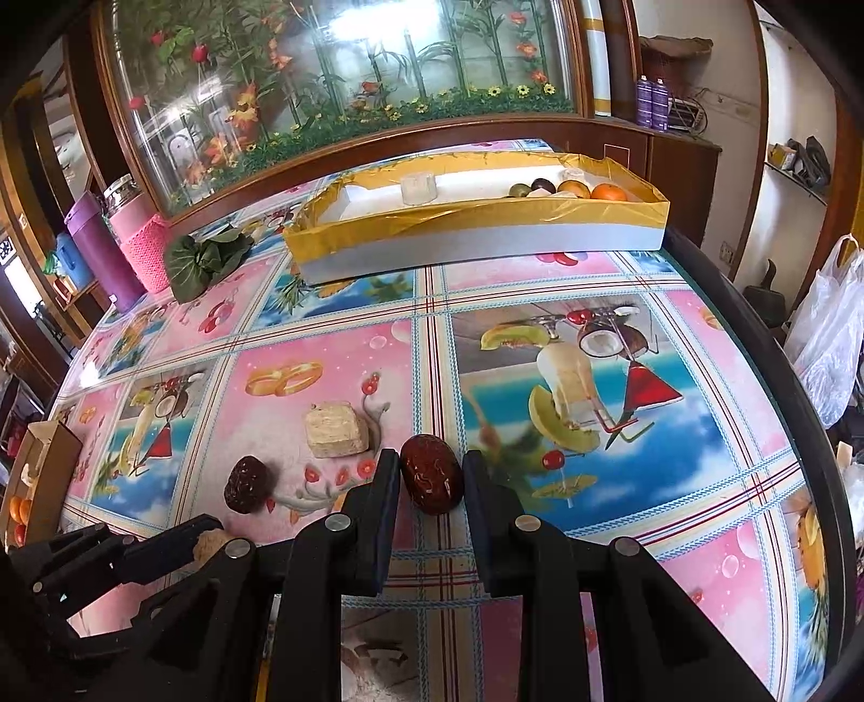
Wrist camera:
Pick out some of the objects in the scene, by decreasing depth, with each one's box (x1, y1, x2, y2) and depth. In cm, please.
- green leafy vegetable: [164, 228, 253, 303]; 29.2 cm
- orange fruit: [557, 180, 591, 198]; 23.7 cm
- orange fruit: [591, 183, 628, 201]; 22.7 cm
- beige cube: [303, 402, 369, 458]; 12.7 cm
- dark wrinkled dried date: [224, 456, 269, 514]; 12.0 cm
- dark wrinkled dried date: [400, 434, 464, 515]; 11.3 cm

